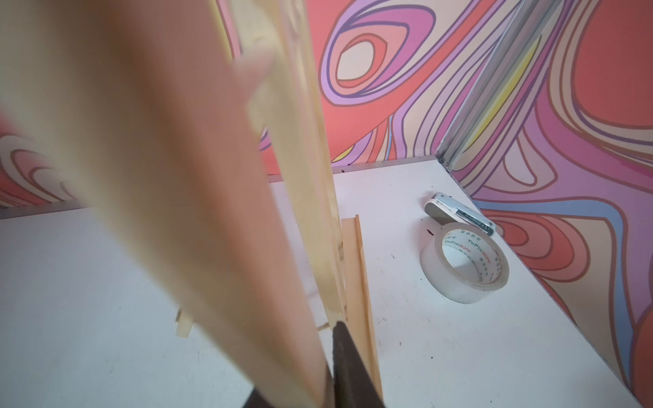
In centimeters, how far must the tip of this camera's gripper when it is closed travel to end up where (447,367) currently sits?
27.2

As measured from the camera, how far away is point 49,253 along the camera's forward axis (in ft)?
1.057

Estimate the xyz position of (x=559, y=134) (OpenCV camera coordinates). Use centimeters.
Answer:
(36.7, -9.6, 34.2)

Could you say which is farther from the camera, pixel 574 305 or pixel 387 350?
pixel 574 305

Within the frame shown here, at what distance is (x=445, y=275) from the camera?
1.010 feet

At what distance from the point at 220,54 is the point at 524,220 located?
53.1 cm

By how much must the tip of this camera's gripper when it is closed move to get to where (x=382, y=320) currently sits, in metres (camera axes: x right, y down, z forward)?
(0.088, 0.093, 0.204)

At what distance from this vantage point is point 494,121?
17.25 inches

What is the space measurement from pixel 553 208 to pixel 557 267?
0.088 m

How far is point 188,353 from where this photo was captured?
0.868 ft

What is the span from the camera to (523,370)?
0.276 m

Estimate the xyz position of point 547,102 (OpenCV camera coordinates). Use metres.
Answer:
(0.360, -0.146, 0.352)

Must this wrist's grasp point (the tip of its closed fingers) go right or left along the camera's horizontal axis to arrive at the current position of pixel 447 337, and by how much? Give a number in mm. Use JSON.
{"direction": "right", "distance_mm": 170}

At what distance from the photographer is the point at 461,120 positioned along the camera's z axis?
47.8 cm

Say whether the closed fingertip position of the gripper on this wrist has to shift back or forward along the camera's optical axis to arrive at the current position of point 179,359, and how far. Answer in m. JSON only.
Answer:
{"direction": "forward", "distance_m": 0.165}

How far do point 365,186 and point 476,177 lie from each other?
25.4cm

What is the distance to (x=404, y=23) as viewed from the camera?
339 mm

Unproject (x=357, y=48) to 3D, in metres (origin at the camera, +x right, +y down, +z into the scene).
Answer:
(0.064, -0.222, 0.349)

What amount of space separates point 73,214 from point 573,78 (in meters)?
0.770

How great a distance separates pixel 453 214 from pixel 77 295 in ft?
1.820

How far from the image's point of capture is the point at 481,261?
13.55 inches

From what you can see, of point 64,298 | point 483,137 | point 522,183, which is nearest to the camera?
point 64,298

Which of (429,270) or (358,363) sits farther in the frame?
(429,270)

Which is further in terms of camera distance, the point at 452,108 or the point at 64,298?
the point at 452,108

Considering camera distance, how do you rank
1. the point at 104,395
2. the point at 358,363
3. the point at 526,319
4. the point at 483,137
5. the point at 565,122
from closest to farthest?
the point at 358,363 < the point at 104,395 < the point at 526,319 < the point at 565,122 < the point at 483,137

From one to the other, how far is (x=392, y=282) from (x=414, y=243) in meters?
0.080

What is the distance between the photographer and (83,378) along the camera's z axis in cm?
24.4
